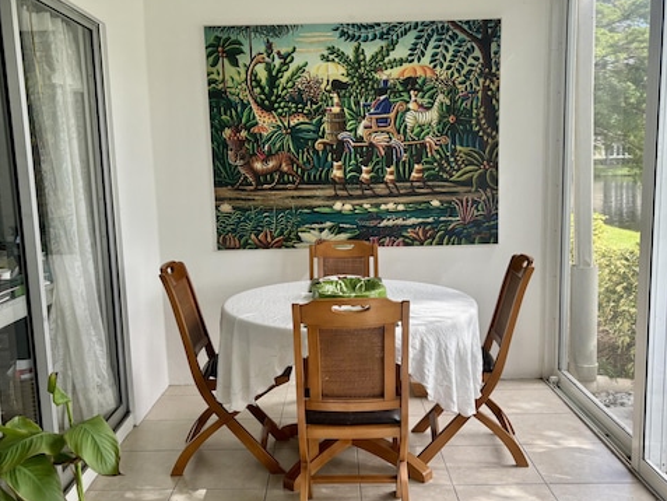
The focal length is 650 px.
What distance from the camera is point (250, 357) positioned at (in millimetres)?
2747

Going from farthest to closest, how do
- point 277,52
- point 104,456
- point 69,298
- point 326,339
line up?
1. point 277,52
2. point 69,298
3. point 326,339
4. point 104,456

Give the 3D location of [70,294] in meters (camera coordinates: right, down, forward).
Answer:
(-1.20, 0.20, 2.93)

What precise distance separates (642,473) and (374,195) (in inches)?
85.9

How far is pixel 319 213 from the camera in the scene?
4171 mm

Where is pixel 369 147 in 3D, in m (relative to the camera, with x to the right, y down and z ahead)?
(0.23, -0.65, 4.12)

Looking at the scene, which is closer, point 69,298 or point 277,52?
point 69,298

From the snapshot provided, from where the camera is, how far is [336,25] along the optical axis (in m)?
4.04

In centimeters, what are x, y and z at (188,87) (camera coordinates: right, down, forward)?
(-92, -102, 410)

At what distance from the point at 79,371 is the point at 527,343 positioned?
2808mm

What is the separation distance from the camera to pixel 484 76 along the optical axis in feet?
13.3

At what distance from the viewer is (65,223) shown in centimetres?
292

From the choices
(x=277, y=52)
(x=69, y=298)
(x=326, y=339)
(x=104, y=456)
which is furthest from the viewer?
(x=277, y=52)

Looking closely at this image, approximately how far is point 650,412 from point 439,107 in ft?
7.13

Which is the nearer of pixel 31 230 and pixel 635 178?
pixel 31 230

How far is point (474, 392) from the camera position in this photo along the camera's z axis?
2787 millimetres

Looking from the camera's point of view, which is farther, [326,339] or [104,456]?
[326,339]

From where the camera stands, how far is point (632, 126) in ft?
10.2

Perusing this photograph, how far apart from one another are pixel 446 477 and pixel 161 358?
6.95ft

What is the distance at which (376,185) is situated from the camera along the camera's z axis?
4150mm

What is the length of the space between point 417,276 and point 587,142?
131 cm

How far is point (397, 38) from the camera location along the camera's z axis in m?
4.04

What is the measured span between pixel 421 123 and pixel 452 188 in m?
0.45
